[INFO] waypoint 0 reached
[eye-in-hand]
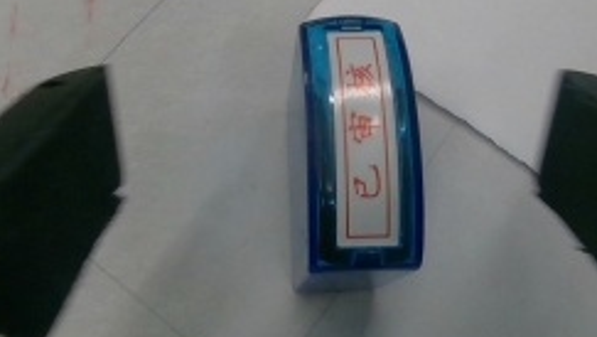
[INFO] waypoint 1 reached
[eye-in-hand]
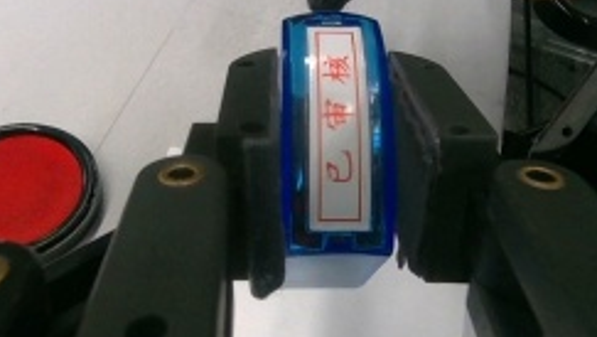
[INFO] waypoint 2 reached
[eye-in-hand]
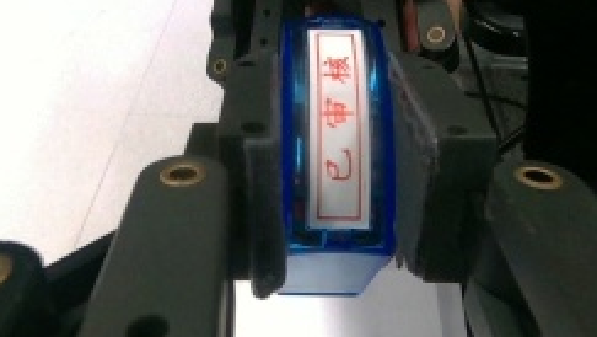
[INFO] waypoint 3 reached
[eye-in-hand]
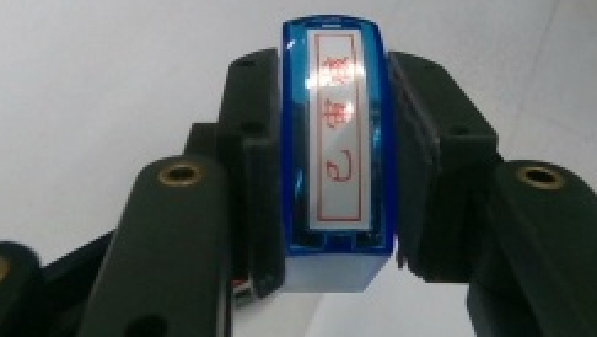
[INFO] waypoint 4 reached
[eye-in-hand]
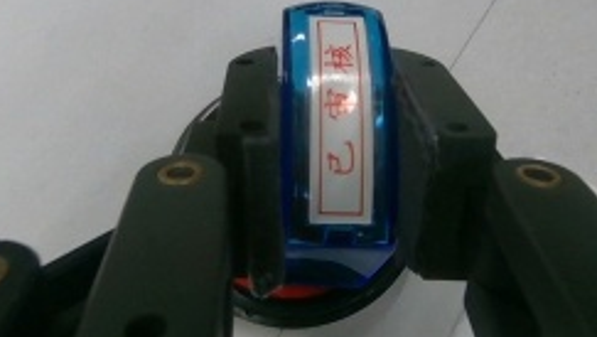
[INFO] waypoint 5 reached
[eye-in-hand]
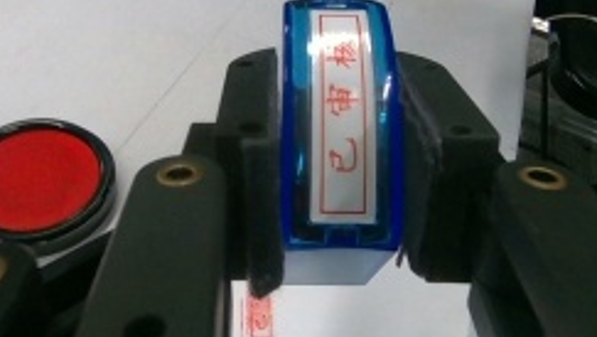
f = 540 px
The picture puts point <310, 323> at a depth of 9.2 in.
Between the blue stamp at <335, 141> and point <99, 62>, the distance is 10.1 in.
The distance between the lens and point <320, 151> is 3.5 in.
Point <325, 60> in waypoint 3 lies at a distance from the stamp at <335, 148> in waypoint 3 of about 0.7 in.
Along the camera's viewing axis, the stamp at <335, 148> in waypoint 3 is 3.7 in out.
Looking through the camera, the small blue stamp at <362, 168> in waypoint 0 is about 3.6 in away.
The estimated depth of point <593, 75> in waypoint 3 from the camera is 12.8 in.
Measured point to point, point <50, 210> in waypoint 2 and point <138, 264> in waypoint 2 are 10.4 in apart.
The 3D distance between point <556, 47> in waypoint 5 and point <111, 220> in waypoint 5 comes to 31.1 in.
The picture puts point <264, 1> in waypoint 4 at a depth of 6.9 in.
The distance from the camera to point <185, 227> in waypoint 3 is 2.7 in.
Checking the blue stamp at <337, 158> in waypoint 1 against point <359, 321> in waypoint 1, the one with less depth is the blue stamp at <337, 158> in waypoint 1.
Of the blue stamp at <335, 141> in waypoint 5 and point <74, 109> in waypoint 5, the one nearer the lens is the blue stamp at <335, 141> in waypoint 5.
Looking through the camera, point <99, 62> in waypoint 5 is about 12.0 in away.
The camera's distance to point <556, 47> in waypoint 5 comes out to 32.6 in.
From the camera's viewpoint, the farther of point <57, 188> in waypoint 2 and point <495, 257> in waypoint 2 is point <57, 188> in waypoint 2.
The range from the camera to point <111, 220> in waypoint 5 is 9.7 in.
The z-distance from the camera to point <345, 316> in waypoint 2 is 10.2 in.
